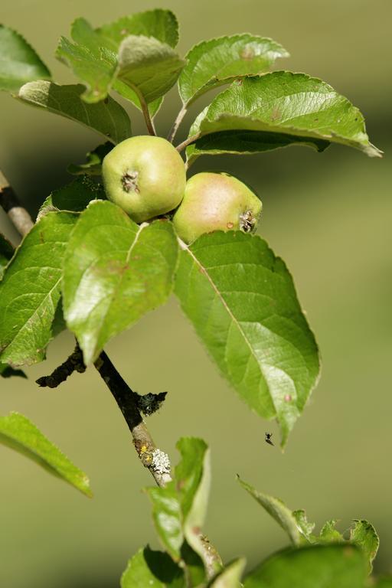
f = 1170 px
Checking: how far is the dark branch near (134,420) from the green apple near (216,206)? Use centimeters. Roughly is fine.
About 12 centimeters apart.
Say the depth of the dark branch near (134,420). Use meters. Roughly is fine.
Somewhere near 0.60 meters.
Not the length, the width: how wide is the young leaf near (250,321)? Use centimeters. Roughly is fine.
Maybe 5 centimeters.
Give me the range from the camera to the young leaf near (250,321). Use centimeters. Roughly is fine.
54 centimeters from the camera.
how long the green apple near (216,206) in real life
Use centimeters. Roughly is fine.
Around 4 centimeters, longest side.
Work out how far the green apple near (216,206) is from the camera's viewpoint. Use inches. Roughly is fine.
The depth is 23 inches.
